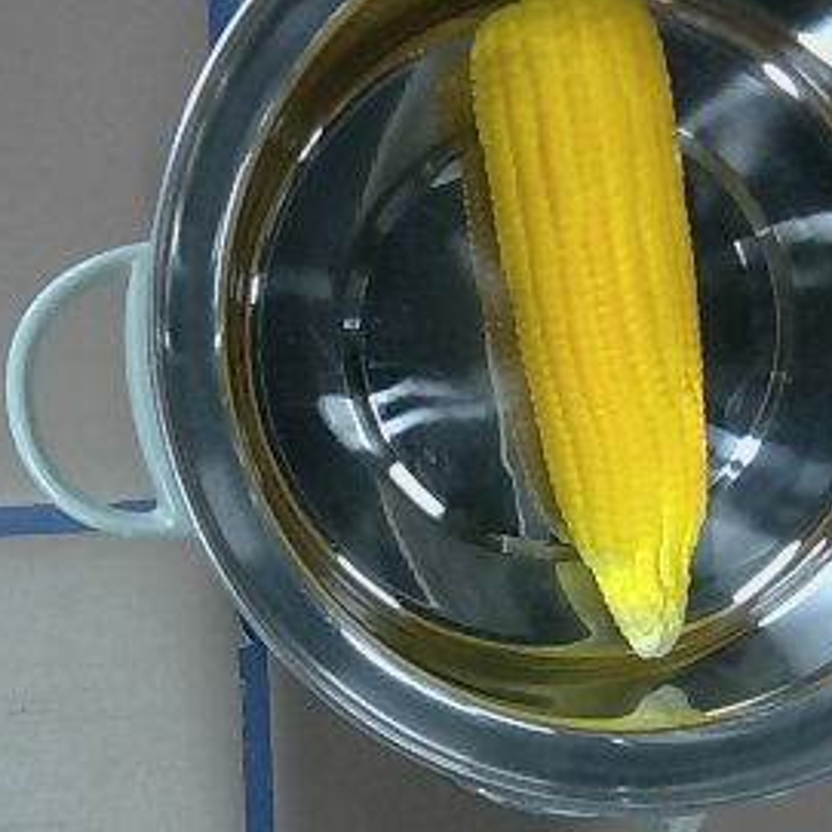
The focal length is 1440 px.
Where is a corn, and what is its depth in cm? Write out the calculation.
Location: (569, 69)
Endpoints: (516, 320), (696, 295)
Size in pixels = √((696 − 516)² + (320 − 295)²) = 182 px
Real size ≈ 4.7 cm
Distance = focal length × real size ÷ size in pixels = 1440 × 4.7 ÷ 182 = 37.2 cm
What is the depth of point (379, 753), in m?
0.484
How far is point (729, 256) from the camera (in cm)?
42.8
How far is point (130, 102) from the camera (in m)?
0.454
